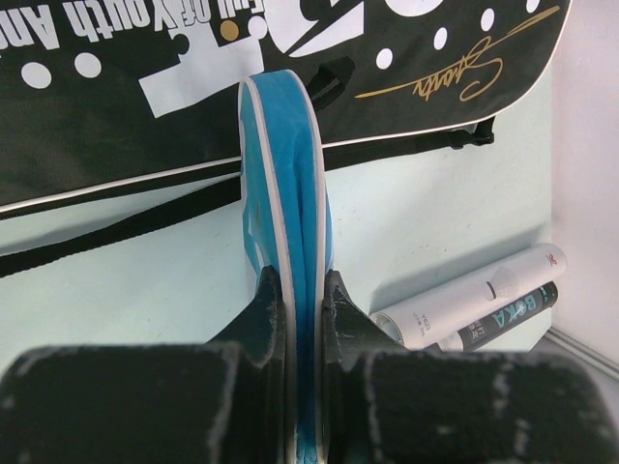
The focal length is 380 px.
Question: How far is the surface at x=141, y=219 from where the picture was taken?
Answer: 0.273 m

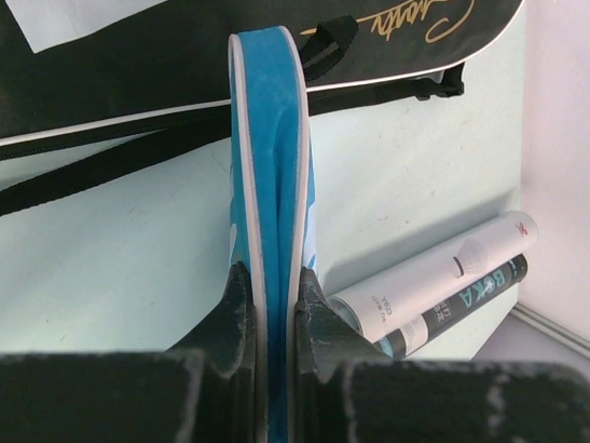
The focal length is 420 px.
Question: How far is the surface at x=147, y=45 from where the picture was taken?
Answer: 0.221 m

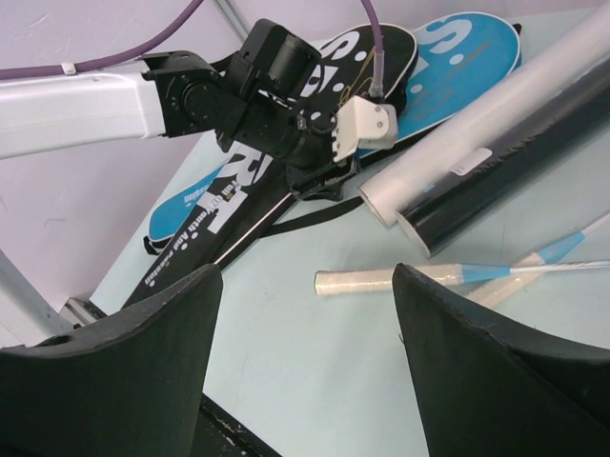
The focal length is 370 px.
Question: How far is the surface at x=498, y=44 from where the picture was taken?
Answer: 0.526 m

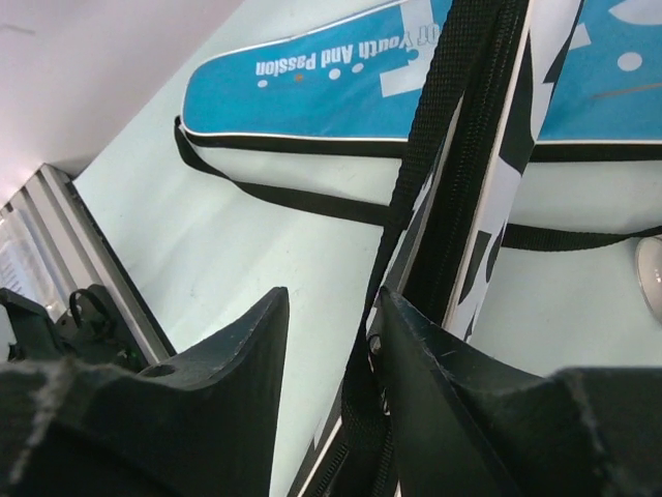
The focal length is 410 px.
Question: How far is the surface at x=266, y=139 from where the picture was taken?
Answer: 0.398 m

